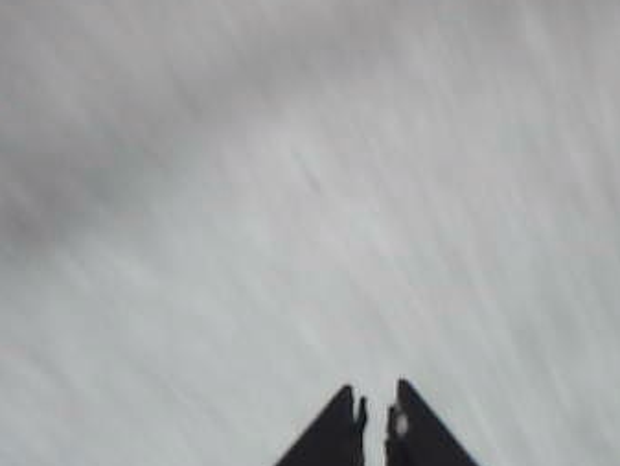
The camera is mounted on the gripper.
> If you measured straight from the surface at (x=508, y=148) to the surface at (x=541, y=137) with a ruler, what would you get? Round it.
I'd say 1 centimeter.
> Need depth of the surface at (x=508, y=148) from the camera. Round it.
That's 22 centimeters.
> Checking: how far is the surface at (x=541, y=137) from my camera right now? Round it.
23 centimeters from the camera.
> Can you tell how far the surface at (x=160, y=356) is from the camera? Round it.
Roughly 22 centimeters.
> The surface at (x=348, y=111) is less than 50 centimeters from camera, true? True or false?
true
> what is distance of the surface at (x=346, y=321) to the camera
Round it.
Estimated at 22 centimeters.
